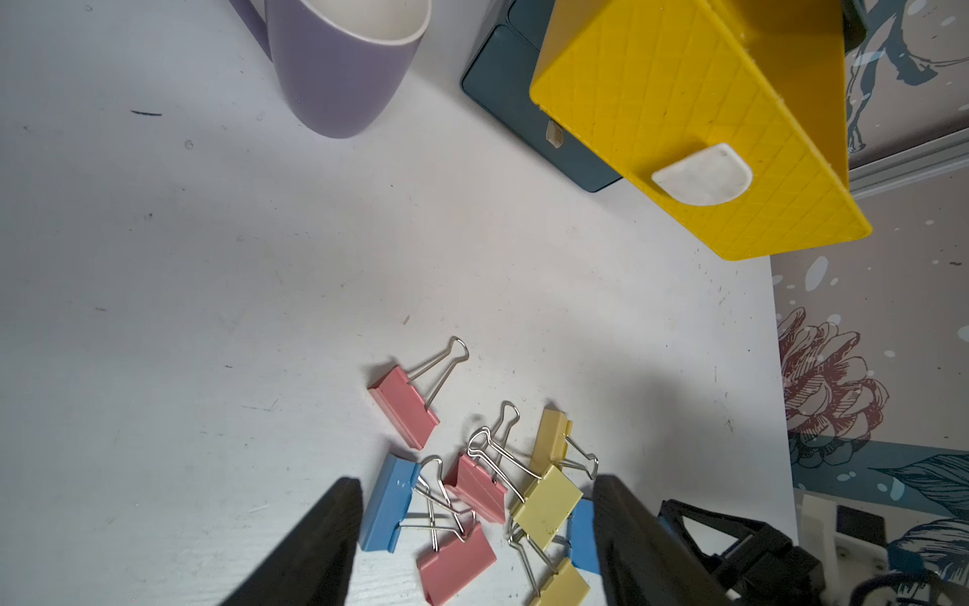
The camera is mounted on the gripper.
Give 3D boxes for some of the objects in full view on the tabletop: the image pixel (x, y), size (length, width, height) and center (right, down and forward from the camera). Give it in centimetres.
- pink binder clip: [407, 409]; [6.5, 5.1, 1.8]; [-4.3, 6.1, 25.0] cm

